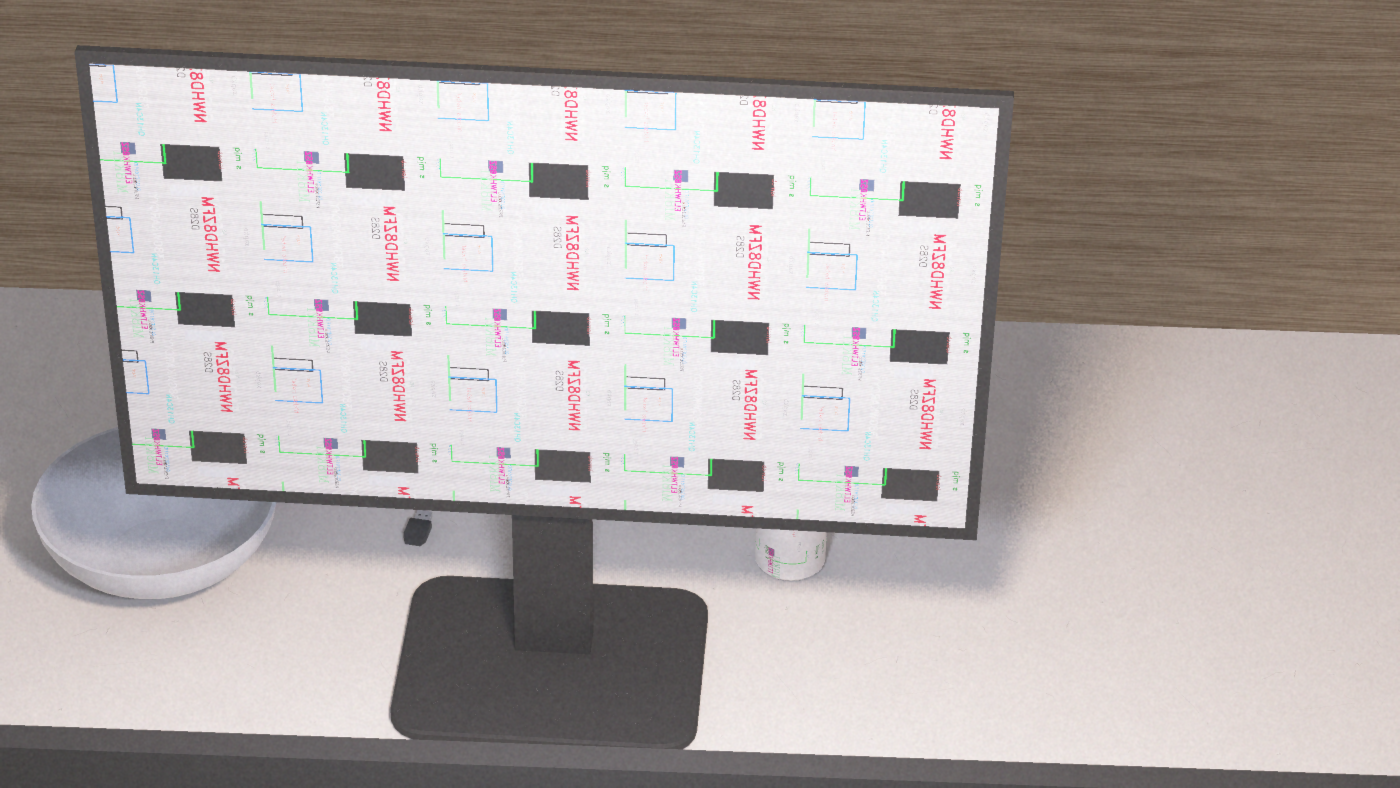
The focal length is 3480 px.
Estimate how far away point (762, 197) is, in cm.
226.0
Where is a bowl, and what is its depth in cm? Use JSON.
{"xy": [139, 527], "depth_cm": 264.8}
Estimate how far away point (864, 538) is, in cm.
265.6
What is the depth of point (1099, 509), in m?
2.686
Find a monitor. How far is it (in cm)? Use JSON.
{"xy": [548, 331], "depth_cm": 234.0}
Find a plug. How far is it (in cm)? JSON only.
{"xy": [418, 528], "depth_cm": 264.6}
